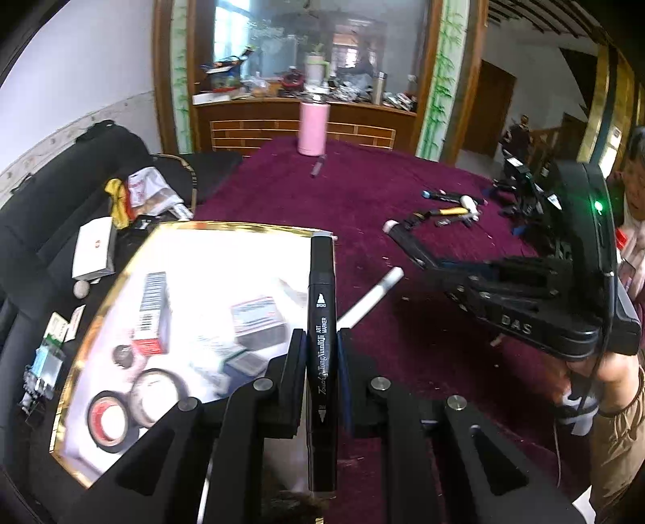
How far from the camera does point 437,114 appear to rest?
110.3 cm

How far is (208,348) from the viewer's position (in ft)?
0.575

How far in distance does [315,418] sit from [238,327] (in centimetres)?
11.9

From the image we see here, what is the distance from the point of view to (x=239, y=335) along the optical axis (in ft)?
0.627

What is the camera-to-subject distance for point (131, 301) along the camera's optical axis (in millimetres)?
210

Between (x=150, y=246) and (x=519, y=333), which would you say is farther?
(x=150, y=246)

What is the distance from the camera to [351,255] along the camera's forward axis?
13.06 inches

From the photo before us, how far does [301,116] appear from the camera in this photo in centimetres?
52.5

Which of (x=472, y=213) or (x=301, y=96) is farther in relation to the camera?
(x=301, y=96)

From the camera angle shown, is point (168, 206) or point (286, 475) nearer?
point (286, 475)

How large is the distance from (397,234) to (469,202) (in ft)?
1.232

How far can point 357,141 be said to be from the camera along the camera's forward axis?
3.719 feet

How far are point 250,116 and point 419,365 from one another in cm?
129.3

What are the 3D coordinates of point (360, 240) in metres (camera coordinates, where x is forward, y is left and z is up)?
(0.356, -0.057, 0.045)

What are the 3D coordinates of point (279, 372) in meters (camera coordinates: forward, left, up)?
(0.089, 0.016, -0.039)

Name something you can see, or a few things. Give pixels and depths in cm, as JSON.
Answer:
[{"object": "black art marker", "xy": [322, 322], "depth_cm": 11.9}, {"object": "gold-rimmed box", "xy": [226, 227], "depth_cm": 28.7}]

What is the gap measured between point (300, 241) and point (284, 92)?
3.706 feet

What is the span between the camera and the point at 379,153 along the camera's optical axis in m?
0.651
